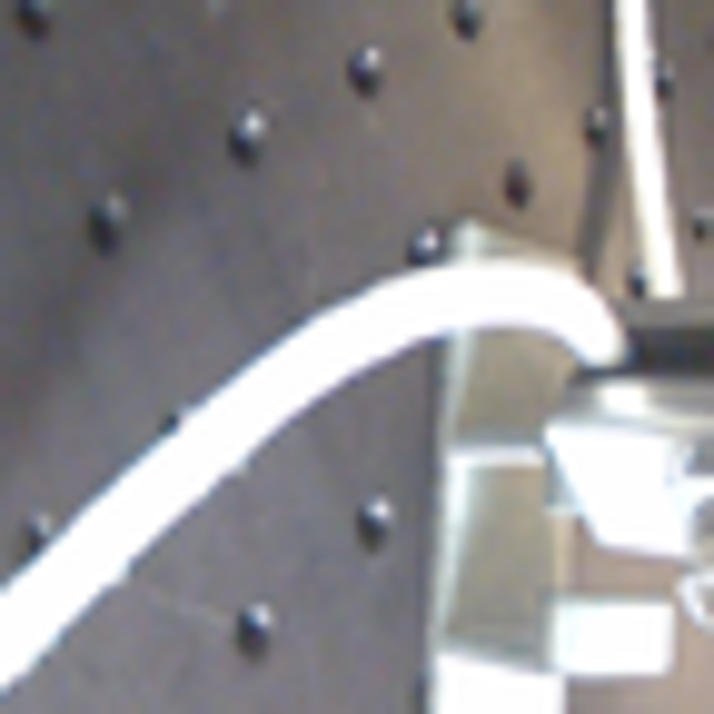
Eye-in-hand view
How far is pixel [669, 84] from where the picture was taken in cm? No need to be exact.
around 22 centimeters
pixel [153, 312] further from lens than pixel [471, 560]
no
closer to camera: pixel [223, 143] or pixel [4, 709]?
pixel [4, 709]
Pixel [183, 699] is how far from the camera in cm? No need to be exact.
around 14 centimeters
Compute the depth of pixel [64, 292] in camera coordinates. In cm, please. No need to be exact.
around 14 centimeters
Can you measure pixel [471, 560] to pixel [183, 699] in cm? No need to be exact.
around 5 centimeters
